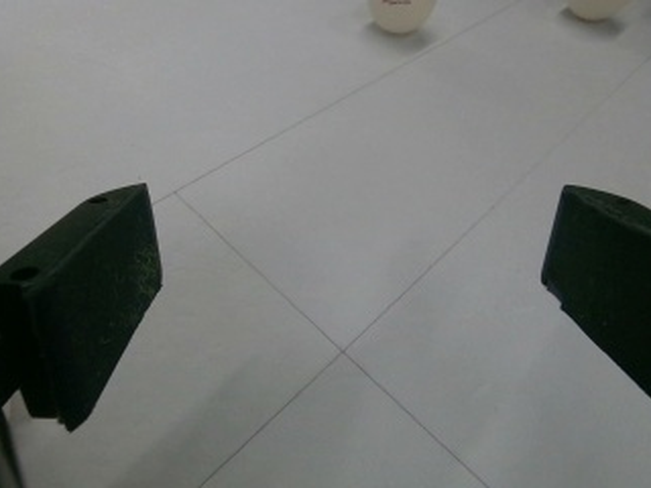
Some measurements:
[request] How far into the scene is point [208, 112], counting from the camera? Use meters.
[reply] ~0.197 metres.
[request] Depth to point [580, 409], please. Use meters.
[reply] ~0.127 metres.
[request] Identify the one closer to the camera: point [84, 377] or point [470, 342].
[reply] Point [84, 377].
